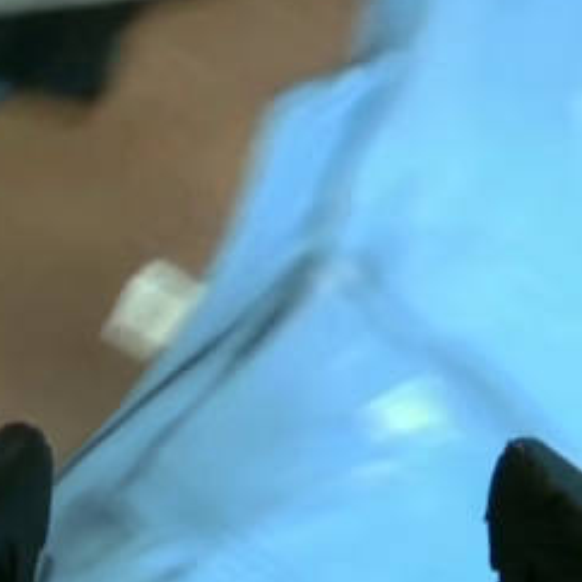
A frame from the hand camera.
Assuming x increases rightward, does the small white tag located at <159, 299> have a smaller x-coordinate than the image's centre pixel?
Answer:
yes
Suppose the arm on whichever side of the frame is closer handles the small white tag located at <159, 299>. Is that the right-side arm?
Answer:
no
